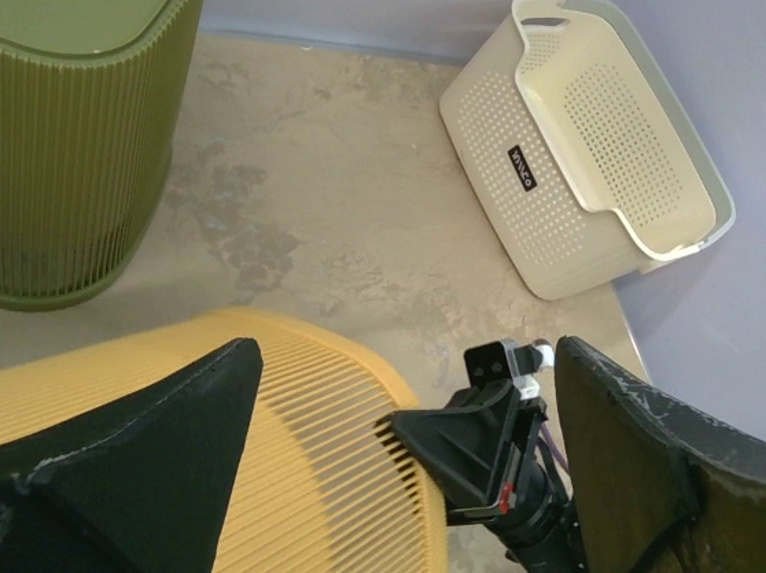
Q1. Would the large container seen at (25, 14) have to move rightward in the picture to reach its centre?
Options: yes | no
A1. yes

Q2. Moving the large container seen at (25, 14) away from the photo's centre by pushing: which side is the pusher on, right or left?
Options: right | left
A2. right

